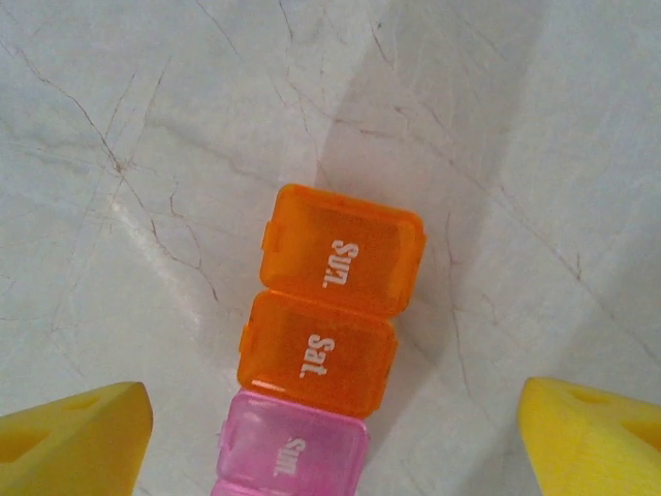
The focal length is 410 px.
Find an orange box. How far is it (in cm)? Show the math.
Location: (317, 355)
Edges: (241, 337), (388, 372)
Size in pixels = √((388 - 241)² + (372 - 337)²) = 151 px
Actual size ≈ 4.1 cm
Distance = focal length · actual size / size in pixels = 410 · 4.1 / 151 = 11.1 cm
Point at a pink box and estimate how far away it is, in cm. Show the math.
Location: (283, 448)
Edges: (219, 440), (358, 475)
Size in pixels = √((358 - 219)² + (475 - 440)²) = 143 px
Actual size ≈ 4.1 cm
Distance = focal length · actual size / size in pixels = 410 · 4.1 / 143 = 11.8 cm
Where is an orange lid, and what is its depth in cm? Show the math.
Location: (341, 250)
Edges: (266, 232), (416, 270)
Size in pixels = √((416 - 266)² + (270 - 232)²) = 155 px
Actual size ≈ 4.0 cm
Distance = focal length · actual size / size in pixels = 410 · 4.0 / 155 = 10.6 cm
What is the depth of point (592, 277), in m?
0.125
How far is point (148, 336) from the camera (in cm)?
13.4
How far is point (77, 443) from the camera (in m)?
0.068
